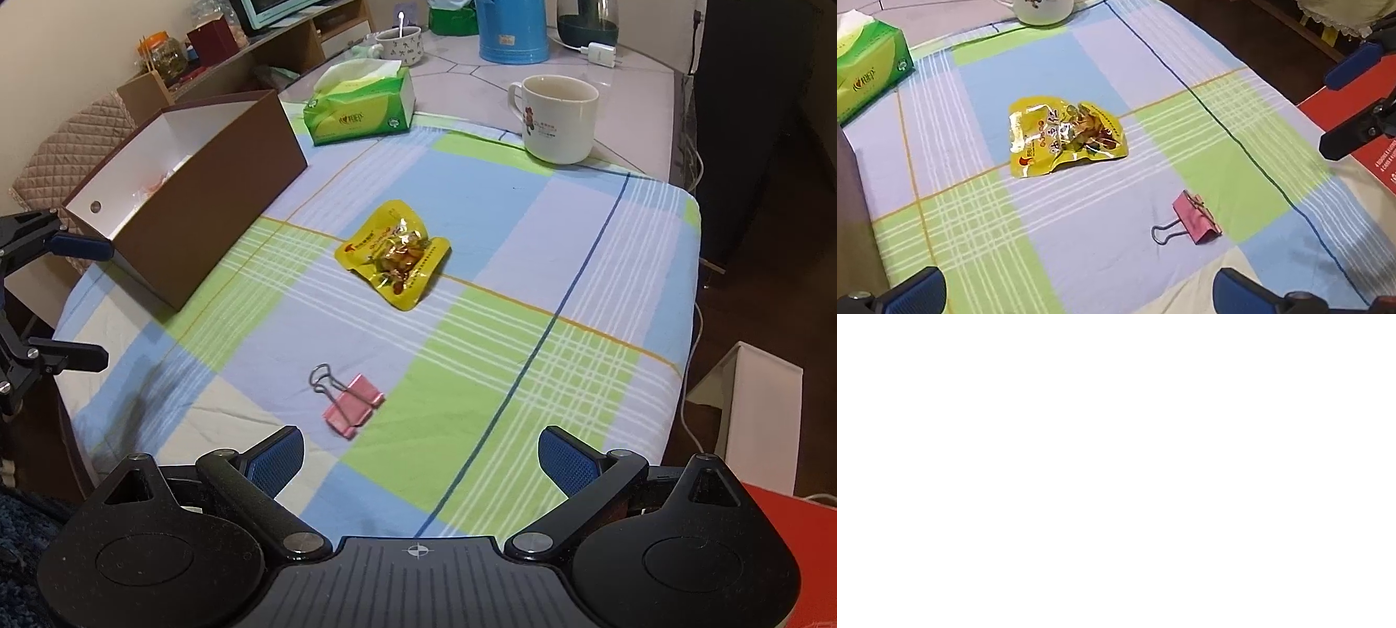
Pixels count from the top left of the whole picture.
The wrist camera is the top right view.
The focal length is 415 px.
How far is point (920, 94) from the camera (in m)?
0.44
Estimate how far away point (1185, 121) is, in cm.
41.2
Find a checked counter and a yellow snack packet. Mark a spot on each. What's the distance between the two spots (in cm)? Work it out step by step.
Checked counter: at (999, 295), depth: about 29.4 cm
Yellow snack packet: at (1066, 137), depth: about 37.6 cm
Offset in the image plane: about 13.2 cm
Depth offset = 37.6 - 29.4 = 8.2 cm
Total distance = sqrt(offset in the image plane^2 + depth offset^2) = sqrt(13.2^2 + 8.2^2) = 15.5 cm
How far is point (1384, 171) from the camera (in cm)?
48.5
